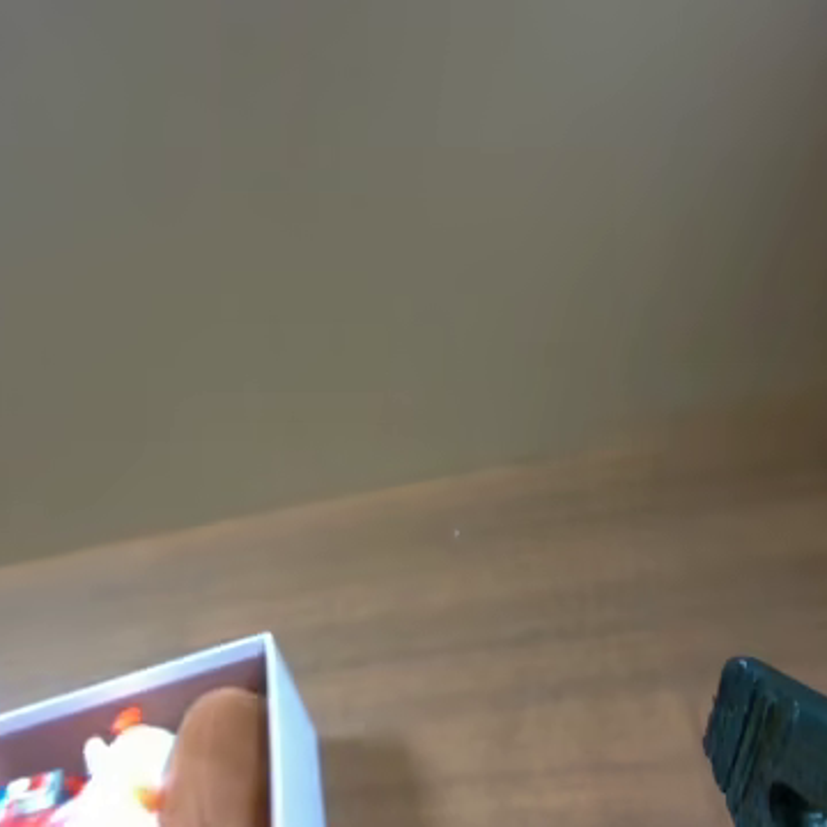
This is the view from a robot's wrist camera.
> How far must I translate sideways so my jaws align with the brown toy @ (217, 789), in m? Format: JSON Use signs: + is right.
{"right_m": -0.072}
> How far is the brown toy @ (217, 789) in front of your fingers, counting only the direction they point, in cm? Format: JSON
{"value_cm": 18.3}
